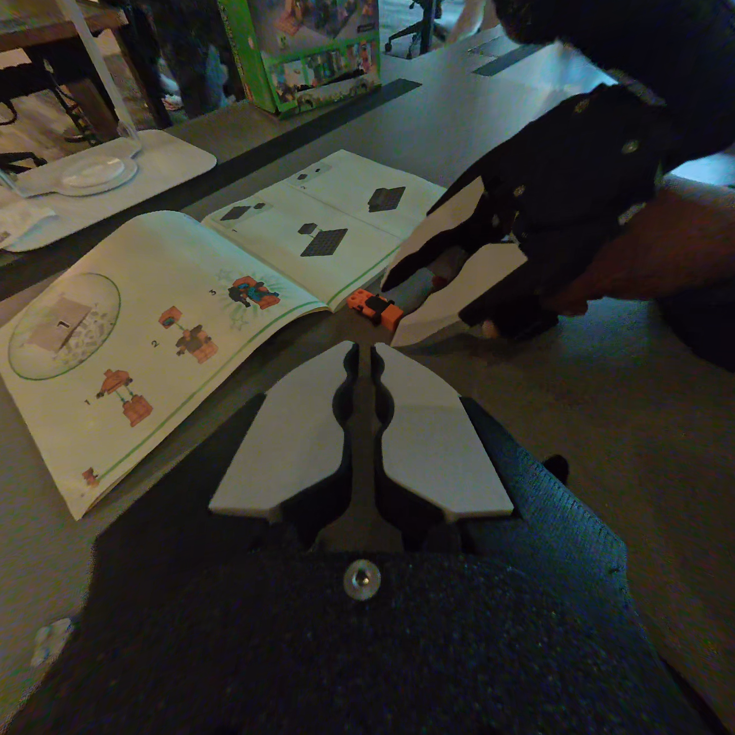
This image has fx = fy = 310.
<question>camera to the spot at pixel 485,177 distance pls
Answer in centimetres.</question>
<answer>About 17.7 centimetres from the camera.</answer>
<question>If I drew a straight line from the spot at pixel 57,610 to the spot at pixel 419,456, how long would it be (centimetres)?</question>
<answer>Around 18.9 centimetres, point to point.</answer>
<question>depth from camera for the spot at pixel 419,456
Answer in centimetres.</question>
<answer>It's 7.5 centimetres away.</answer>
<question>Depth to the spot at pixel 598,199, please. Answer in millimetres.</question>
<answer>It's 125 millimetres away.</answer>
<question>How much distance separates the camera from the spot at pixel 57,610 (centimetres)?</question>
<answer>It's about 14.0 centimetres away.</answer>
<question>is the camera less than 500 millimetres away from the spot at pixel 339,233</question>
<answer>Yes</answer>
